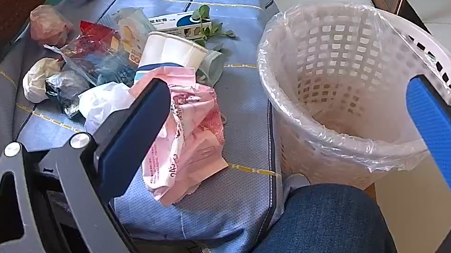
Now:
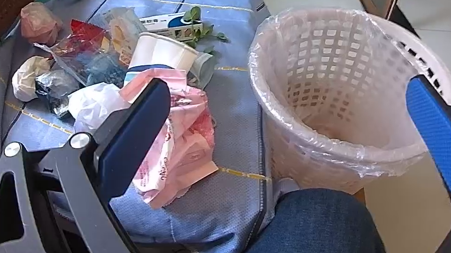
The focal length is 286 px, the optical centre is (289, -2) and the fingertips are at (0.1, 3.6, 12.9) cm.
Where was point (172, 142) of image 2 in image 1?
[181, 139]
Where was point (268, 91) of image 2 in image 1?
[277, 88]
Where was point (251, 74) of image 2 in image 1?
[261, 71]
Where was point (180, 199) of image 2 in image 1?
[191, 195]
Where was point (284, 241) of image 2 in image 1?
[293, 236]
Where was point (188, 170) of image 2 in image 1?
[199, 167]
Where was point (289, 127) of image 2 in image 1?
[298, 123]
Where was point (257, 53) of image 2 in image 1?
[266, 50]
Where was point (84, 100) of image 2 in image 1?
[94, 99]
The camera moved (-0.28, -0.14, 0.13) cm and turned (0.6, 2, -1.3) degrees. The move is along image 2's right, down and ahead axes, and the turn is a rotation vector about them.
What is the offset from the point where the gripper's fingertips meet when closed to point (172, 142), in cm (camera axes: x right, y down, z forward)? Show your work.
In image 1: (181, 139)
Lens distortion: too large to triangulate
Estimated depth ≈ 19.2 cm
Right of the camera ≈ -9.3 cm
Down from the camera ≈ 11.4 cm
From the fingertips = (right, down, depth) − fingertips = (-9.3, 11.4, 19.2) − (0.1, 3.6, 12.9) = (-9.4, 7.8, 6.3) cm
Would closing now pinch that exact spot? no
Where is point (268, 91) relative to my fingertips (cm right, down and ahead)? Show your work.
In image 1: (277, 88)
Lens distortion: small
Without the rotation = (277, 88) rotated by (-0.6, -2, 1.3) degrees = (265, 91)
Shift in x = 265 − 268 = -3 px, too small to triangulate
Estimated depth ≈ 28.8 cm
Right of the camera ≈ -2.2 cm
Down from the camera ≈ 9.8 cm
From the fingertips = (right, down, depth) − fingertips = (-2.2, 9.8, 28.8) − (0.1, 3.6, 12.9) = (-2.3, 6.2, 15.9) cm
Would closing now pinch that exact spot? no
